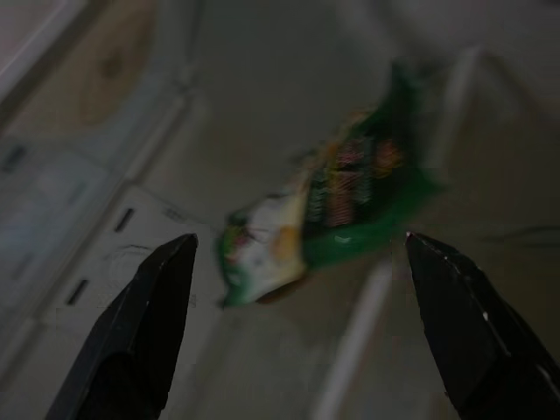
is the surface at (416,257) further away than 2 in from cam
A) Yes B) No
A
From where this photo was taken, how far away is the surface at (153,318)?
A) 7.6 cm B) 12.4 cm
A
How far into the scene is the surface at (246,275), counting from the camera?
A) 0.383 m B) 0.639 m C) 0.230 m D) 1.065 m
C
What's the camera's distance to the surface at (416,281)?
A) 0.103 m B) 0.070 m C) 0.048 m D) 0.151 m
A
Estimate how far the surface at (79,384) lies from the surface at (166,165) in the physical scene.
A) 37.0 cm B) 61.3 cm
A
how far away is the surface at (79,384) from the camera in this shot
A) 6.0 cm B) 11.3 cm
A
